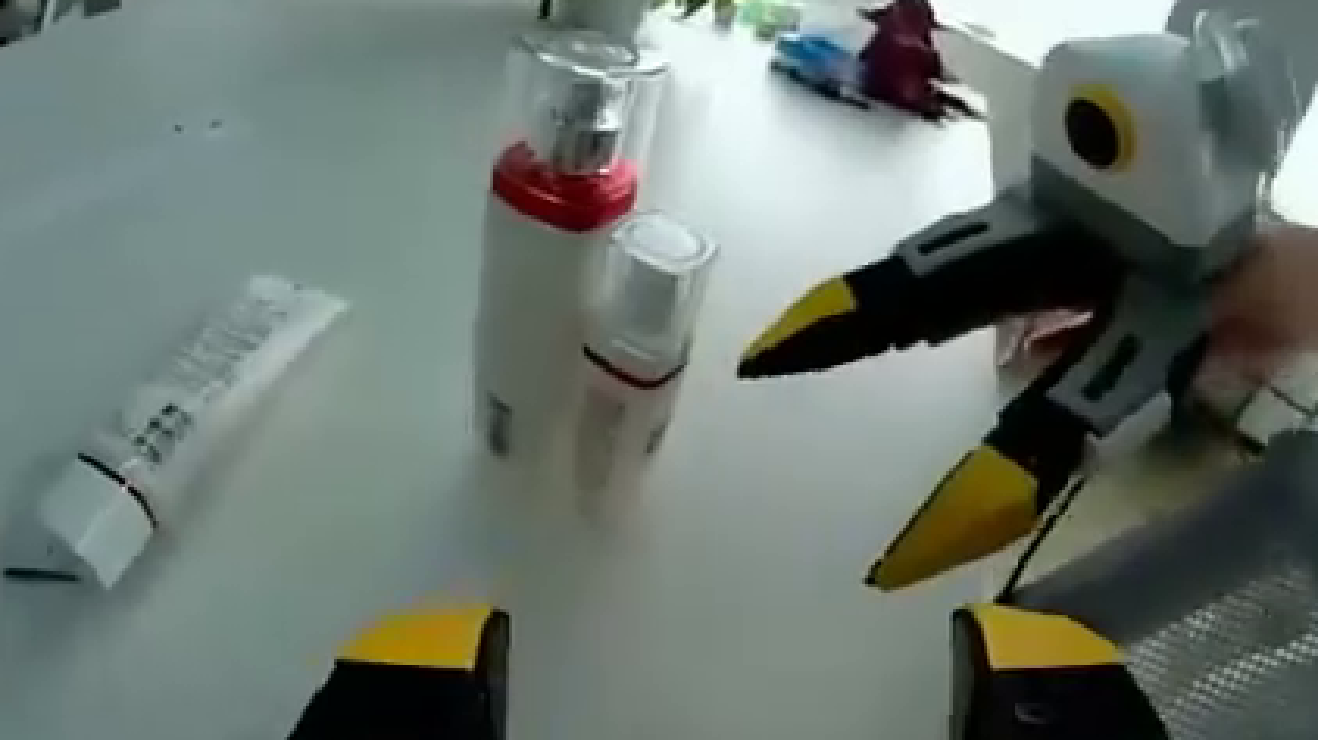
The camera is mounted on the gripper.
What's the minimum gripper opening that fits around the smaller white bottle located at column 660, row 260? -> It measures about 32 millimetres.
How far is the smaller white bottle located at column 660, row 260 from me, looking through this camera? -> Roughly 185 millimetres from the viewpoint.
